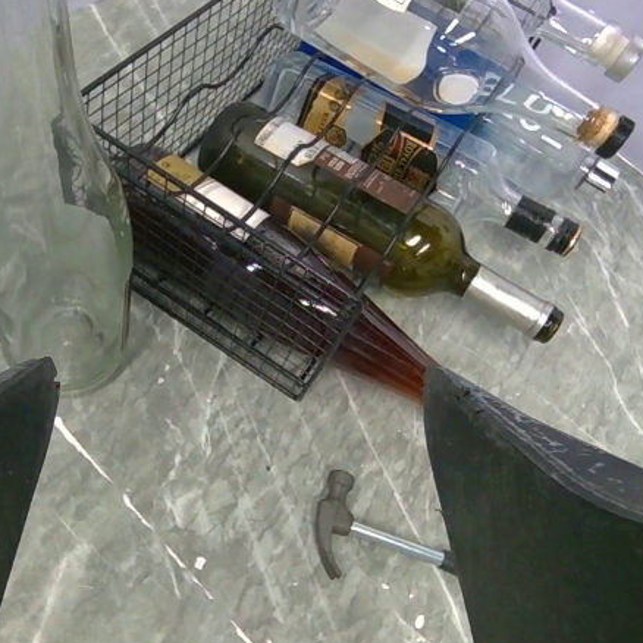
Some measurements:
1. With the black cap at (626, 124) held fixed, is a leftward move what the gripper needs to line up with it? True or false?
False
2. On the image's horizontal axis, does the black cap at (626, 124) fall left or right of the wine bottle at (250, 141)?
Right
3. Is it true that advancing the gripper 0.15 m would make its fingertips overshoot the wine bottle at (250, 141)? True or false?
False
